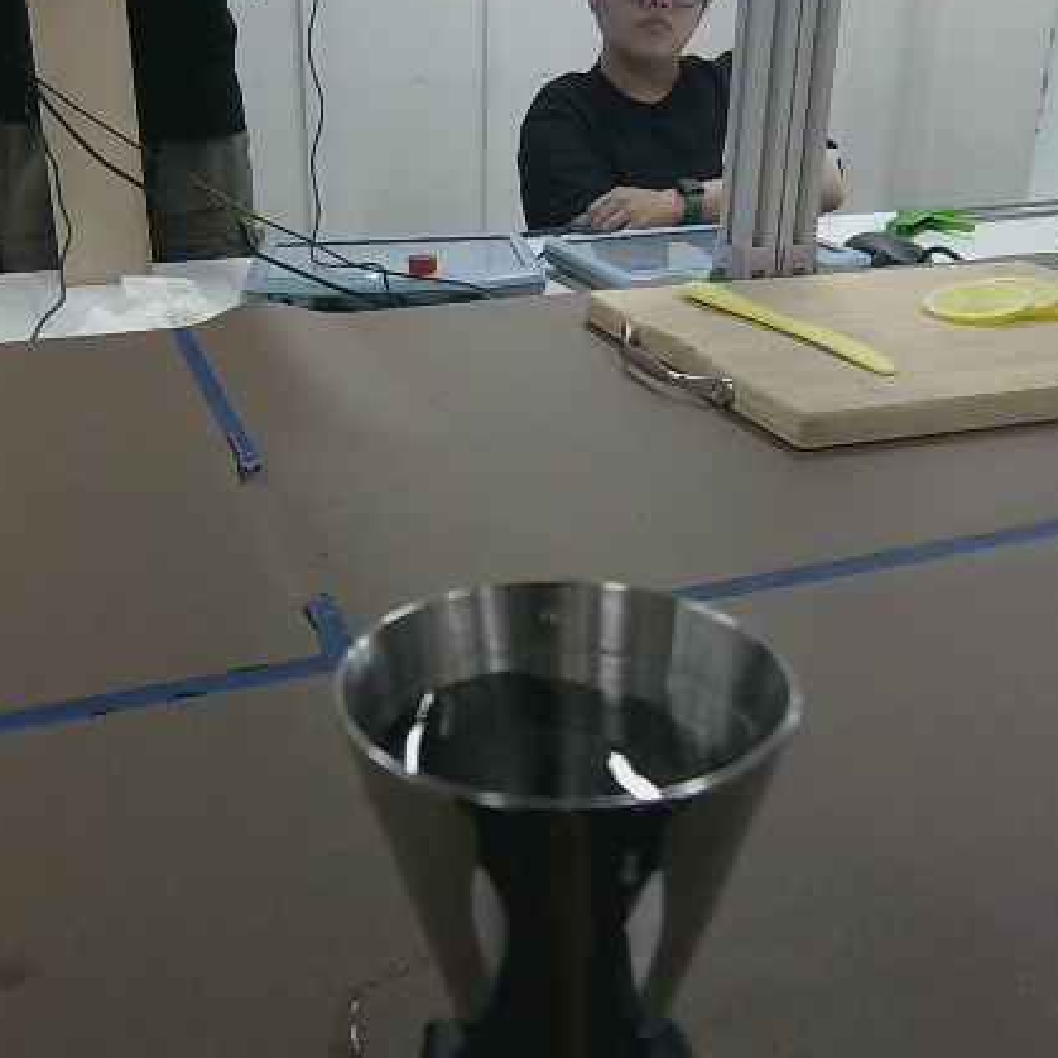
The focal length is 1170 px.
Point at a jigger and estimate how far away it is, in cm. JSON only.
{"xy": [566, 743], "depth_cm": 17.8}
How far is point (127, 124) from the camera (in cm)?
121.4
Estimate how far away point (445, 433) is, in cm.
53.9
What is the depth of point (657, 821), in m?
0.140
